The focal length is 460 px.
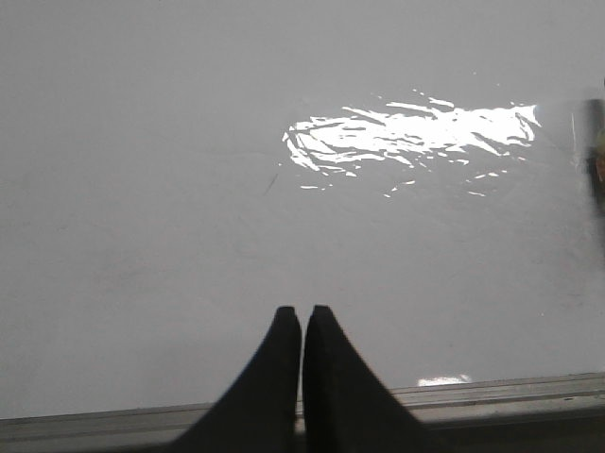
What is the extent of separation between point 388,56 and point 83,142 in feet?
0.69

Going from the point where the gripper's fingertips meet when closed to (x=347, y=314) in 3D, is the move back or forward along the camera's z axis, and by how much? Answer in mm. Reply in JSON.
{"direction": "forward", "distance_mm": 151}

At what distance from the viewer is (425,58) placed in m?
0.33

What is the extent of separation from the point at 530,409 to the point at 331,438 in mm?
240

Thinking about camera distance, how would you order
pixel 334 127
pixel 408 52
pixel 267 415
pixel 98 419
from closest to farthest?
pixel 267 415 → pixel 98 419 → pixel 334 127 → pixel 408 52

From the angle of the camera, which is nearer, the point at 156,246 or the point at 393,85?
the point at 156,246

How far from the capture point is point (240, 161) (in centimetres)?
29.5

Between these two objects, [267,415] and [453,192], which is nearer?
[267,415]

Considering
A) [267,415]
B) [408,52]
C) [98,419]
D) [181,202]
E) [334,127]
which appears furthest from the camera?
[408,52]

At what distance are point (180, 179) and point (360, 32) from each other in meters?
0.17

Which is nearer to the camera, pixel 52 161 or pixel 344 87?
pixel 52 161

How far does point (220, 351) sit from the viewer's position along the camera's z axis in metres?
0.26

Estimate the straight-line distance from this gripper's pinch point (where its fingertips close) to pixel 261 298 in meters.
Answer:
0.15

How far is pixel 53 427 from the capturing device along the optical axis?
0.24 meters

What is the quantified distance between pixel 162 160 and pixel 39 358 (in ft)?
0.42

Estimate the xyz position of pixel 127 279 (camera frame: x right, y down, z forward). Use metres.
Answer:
(-0.100, 0.041, 0.266)

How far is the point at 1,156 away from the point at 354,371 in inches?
11.24

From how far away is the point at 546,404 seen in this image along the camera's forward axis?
257 millimetres

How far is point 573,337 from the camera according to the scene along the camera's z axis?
27.0 centimetres

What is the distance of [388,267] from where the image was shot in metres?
0.28

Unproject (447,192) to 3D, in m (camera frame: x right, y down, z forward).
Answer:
(0.092, -0.010, 0.296)

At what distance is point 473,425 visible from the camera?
25.3 cm

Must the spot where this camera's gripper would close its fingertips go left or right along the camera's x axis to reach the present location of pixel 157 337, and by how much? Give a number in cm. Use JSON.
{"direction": "left", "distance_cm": 8.0}

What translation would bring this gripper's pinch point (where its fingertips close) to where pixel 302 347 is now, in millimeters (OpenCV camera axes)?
(0, -2, -12)

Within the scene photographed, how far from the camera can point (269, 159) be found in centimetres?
29.6

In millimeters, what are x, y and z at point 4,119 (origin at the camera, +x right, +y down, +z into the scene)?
(-187, -55, 294)

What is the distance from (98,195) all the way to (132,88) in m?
0.08
